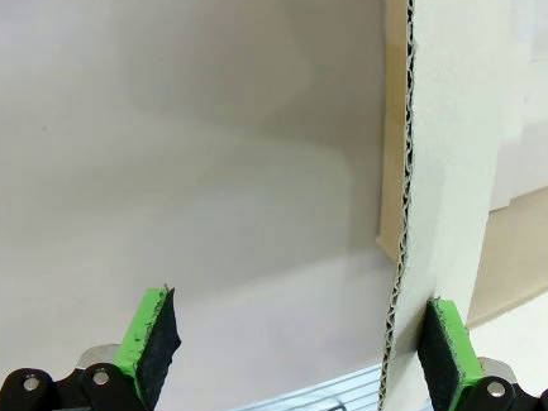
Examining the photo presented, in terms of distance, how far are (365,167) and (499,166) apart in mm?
121

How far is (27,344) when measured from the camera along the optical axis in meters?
0.283

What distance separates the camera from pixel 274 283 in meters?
0.324

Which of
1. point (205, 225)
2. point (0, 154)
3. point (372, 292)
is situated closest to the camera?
point (0, 154)

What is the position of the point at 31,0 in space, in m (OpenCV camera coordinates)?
(-0.122, -0.102, 0.192)

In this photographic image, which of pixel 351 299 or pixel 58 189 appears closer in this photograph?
pixel 58 189

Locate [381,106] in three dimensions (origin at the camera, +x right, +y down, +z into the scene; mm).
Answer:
(69, -63, 285)

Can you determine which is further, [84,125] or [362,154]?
[362,154]

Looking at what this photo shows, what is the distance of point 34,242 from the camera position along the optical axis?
252mm

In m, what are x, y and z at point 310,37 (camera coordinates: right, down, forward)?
(0.021, -0.096, 0.249)

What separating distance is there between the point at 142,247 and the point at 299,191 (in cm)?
10.5

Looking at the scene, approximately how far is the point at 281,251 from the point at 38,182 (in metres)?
0.163

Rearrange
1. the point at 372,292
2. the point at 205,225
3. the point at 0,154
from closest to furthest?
1. the point at 0,154
2. the point at 205,225
3. the point at 372,292

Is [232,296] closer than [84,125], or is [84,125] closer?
[84,125]

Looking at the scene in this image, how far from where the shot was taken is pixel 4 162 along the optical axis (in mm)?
225

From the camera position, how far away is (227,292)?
31.4 centimetres

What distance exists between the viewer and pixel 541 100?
326mm

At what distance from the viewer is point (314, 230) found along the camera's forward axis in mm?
313

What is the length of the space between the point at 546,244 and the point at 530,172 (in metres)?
0.086

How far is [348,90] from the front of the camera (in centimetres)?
27.2

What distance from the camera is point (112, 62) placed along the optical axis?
0.725 feet

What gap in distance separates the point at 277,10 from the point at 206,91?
0.059 meters

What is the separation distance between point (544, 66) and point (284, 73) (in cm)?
22.1
